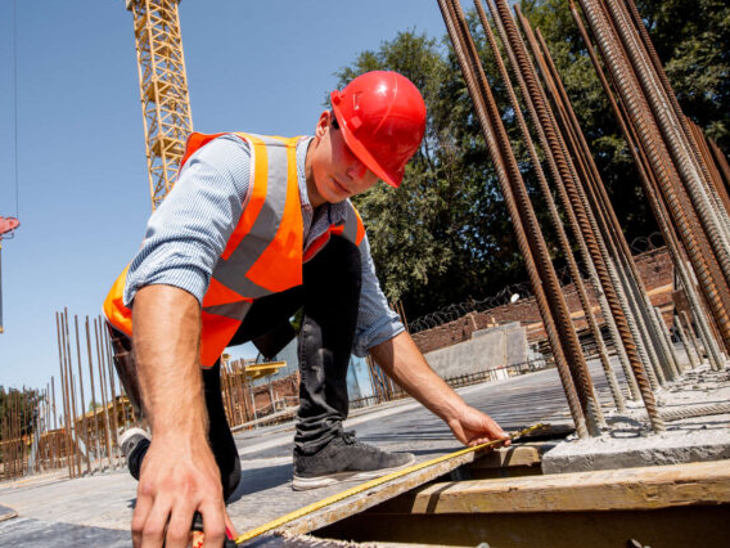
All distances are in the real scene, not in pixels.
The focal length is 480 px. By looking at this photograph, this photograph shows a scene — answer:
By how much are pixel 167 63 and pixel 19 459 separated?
20.6m

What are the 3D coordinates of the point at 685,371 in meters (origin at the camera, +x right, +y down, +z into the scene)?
(1.88, 0.57, 2.83)

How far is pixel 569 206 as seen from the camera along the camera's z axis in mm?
1660

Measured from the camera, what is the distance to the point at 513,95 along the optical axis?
188cm

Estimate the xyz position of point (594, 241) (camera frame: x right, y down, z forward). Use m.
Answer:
(0.75, -0.11, 1.59)

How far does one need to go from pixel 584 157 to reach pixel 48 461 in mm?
17257

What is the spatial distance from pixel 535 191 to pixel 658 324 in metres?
20.4

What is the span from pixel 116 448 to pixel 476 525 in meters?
10.8

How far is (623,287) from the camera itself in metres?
2.46

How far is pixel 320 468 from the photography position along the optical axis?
164 centimetres

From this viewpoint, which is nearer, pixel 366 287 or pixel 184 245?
pixel 184 245

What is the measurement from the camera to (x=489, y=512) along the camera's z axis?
1261 mm

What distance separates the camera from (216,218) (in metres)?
1.17

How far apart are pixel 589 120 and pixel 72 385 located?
1981cm

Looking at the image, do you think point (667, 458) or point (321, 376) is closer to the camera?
point (667, 458)

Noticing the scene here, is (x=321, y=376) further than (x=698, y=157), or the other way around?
(x=698, y=157)

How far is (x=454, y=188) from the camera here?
78.9 feet

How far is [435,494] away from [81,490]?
9.80 feet

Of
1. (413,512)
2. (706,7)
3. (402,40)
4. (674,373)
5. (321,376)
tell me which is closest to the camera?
(413,512)

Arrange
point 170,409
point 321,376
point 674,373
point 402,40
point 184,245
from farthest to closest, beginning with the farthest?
point 402,40 → point 674,373 → point 321,376 → point 184,245 → point 170,409

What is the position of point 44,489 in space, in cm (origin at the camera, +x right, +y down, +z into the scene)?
(-292, 196, 439)

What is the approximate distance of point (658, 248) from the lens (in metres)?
14.7

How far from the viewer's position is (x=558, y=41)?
21.5 meters
